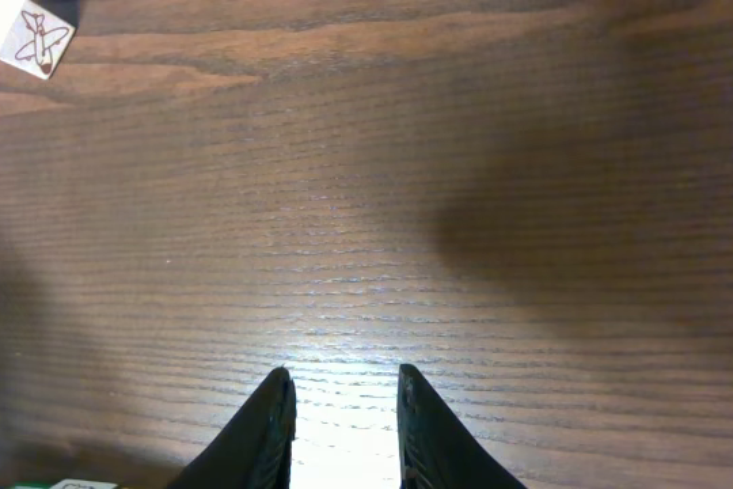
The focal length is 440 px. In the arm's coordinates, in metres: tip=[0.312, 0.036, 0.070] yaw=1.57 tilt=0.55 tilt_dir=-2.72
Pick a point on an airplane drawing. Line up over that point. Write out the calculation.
Airplane drawing: pixel (34, 49)
Spot straight below the gripper: (388, 344)
Error right in the picture: about -0.164 m
Error up in the picture: about 0.133 m
Picture right, in the arm's axes = (cos(yaw), sin(yaw)) = (cos(1.57), sin(1.57)) = (0.001, 1.000)
Picture up, in the arm's axes = (-sin(yaw), cos(yaw)) = (-1.000, 0.001)
Move = error right * picture right + error up * picture up = -0.164 * (0.001, 1.000) + 0.133 * (-1.000, 0.001) = (-0.133, -0.164) m
New position = tip + move = (0.312, 0.036) + (-0.133, -0.164) = (0.179, -0.128) m
Distance to move = sqrt((-0.133)^2 + (-0.164)^2) = 0.211 m
Lined up already (within 0.02 m)? 0.211 >= 0.02, so no
